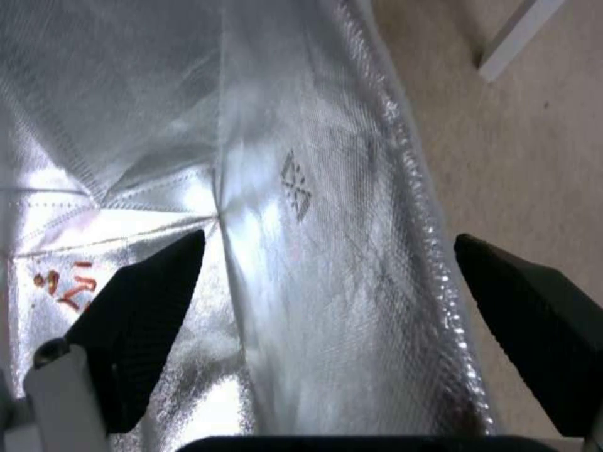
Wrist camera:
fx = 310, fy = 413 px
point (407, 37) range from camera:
0.472 metres
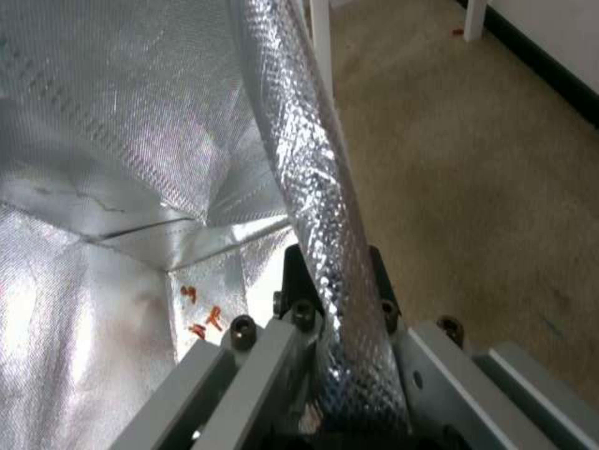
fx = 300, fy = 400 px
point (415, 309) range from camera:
0.617 metres
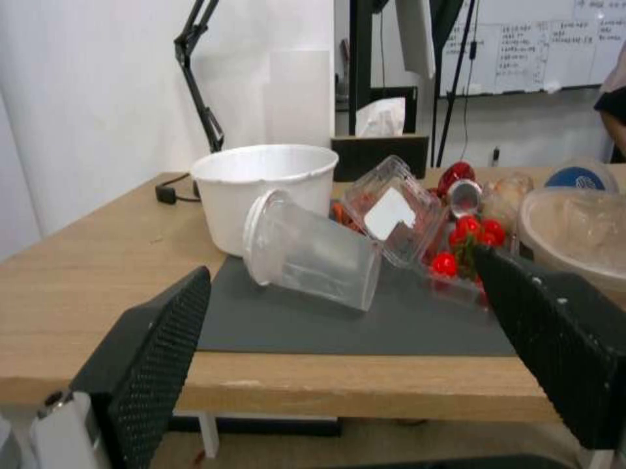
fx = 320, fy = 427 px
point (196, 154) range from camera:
0.857 metres
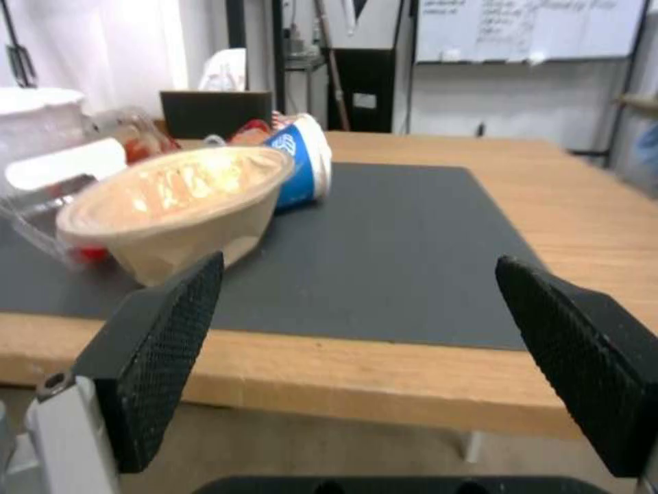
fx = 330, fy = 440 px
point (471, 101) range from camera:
2.630 metres
